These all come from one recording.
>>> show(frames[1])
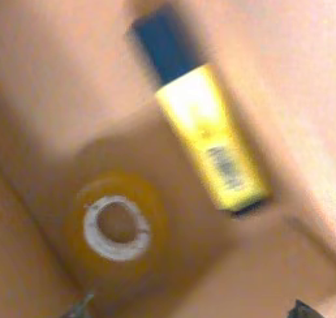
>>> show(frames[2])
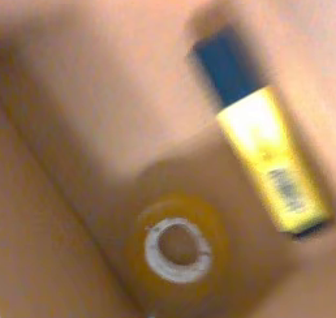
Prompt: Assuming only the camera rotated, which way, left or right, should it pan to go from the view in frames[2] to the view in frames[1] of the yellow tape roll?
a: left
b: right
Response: b

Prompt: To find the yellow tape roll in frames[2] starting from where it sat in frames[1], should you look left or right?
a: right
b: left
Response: a

